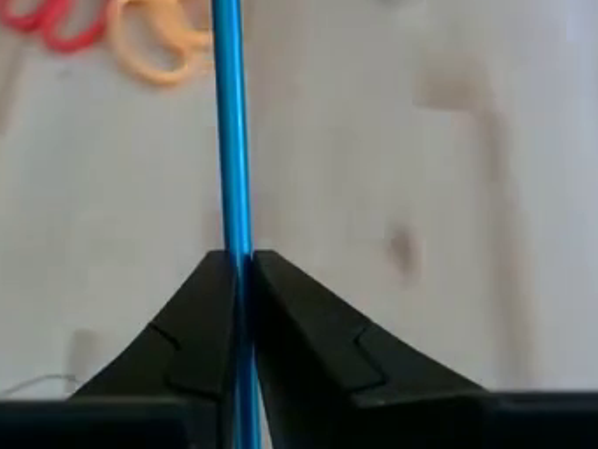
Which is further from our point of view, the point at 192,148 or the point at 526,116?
the point at 526,116

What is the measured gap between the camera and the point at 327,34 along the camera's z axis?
0.913ft

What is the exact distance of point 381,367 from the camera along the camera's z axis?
2.66 inches

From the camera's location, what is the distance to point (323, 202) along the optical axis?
0.848 ft

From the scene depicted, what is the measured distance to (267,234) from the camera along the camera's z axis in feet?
0.825

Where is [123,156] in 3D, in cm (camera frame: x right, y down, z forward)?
(-7.9, -3.0, 24.8)

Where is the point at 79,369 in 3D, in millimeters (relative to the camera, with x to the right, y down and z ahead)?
(-88, 58, 223)

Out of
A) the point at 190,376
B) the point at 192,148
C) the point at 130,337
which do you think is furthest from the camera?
the point at 192,148

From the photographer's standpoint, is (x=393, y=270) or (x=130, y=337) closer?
(x=130, y=337)

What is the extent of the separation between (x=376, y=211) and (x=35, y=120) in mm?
158

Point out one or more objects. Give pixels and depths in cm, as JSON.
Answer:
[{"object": "thin blue-handled brush", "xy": [225, 83], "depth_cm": 12.1}]

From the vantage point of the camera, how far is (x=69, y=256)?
234 mm

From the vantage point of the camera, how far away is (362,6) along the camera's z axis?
285mm

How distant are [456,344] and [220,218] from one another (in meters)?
0.111

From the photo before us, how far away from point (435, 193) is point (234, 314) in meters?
0.201

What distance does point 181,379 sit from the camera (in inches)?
2.42

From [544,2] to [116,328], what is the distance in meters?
0.259

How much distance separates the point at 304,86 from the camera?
0.269 m
